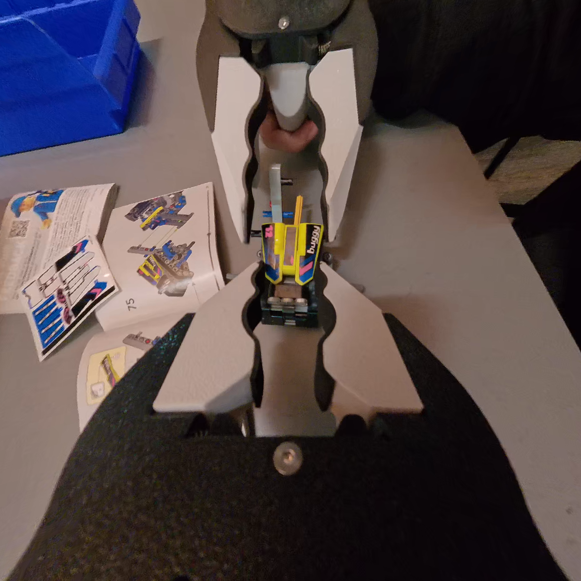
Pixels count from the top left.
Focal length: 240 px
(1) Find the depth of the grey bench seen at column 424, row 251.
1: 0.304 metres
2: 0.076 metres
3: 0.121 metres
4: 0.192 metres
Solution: 4: 0.192 metres
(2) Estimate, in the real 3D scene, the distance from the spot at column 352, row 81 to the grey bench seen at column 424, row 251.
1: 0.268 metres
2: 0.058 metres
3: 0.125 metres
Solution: 3: 0.125 metres
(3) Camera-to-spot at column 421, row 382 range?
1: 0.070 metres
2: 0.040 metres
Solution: 1: 0.070 metres
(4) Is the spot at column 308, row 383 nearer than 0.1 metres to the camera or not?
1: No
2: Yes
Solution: 1: No
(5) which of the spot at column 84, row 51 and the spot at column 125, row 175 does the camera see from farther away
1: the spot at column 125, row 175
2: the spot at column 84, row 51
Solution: 2: the spot at column 84, row 51
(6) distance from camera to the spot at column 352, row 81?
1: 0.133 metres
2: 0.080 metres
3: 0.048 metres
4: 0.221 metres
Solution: 1: 0.133 metres
